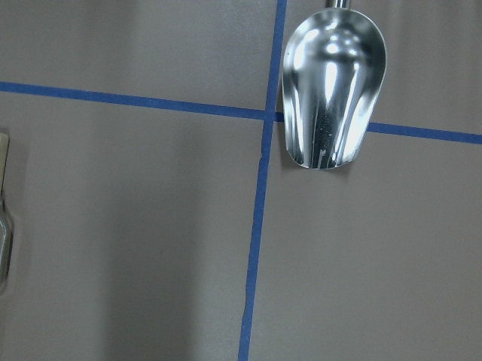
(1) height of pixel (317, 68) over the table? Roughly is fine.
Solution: 0.03 m
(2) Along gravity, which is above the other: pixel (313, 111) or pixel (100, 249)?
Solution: pixel (313, 111)
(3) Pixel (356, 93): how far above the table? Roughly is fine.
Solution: 0.03 m
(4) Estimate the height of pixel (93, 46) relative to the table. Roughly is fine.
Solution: 0.00 m
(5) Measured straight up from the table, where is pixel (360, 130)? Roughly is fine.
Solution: 0.03 m
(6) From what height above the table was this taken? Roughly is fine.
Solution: 0.36 m
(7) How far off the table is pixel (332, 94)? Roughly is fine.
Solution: 0.03 m
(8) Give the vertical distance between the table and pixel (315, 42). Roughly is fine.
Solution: 0.03 m
